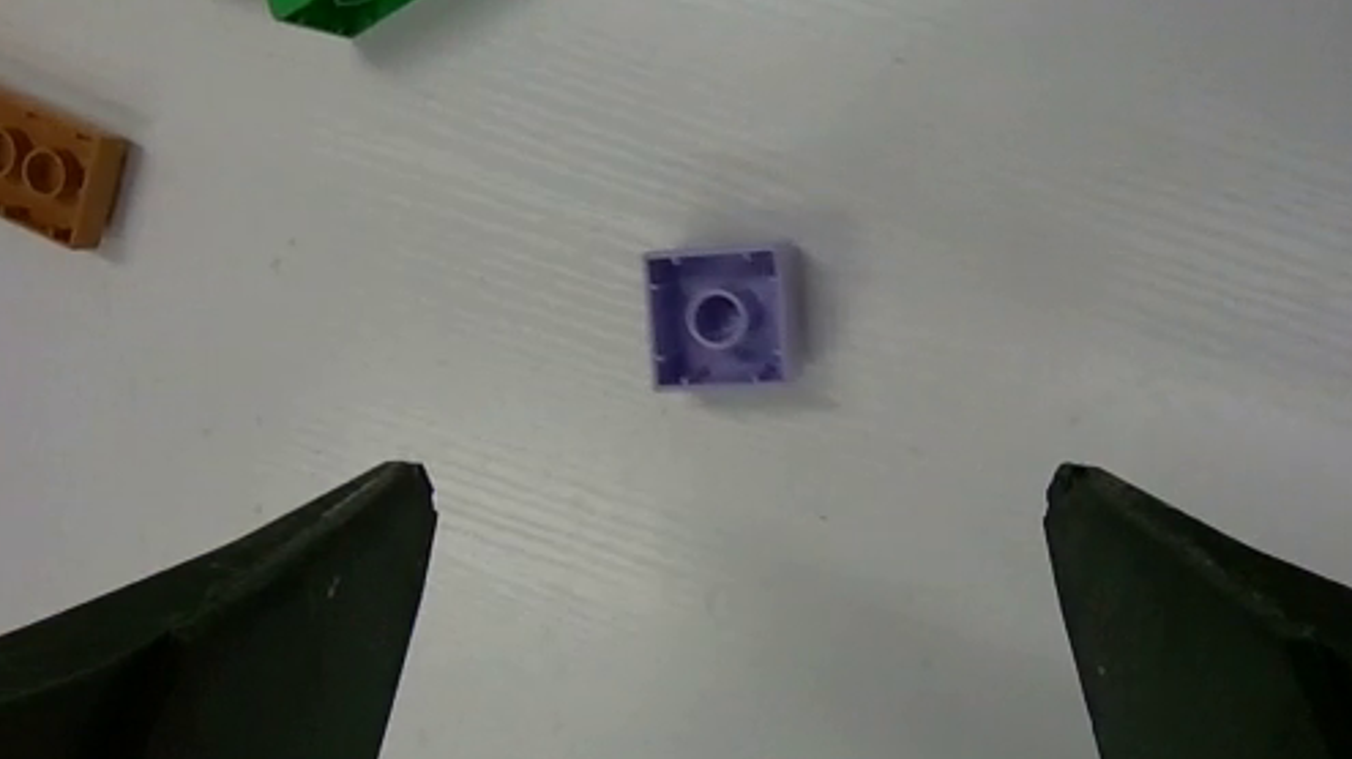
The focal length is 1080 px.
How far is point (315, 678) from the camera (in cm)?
11.2
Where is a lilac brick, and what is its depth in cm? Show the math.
Location: (722, 307)
Edge pixels: (650, 318), (797, 312)
Apparent span = sqrt((797 - 650)**2 + (318 - 312)**2) = 147 px
Actual span ~ 3.3 cm
Distance from the camera = focal length * actual span / apparent span = 1080 * 3.3 / 147 = 24.2 cm
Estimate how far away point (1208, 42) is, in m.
0.229
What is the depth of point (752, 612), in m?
0.265
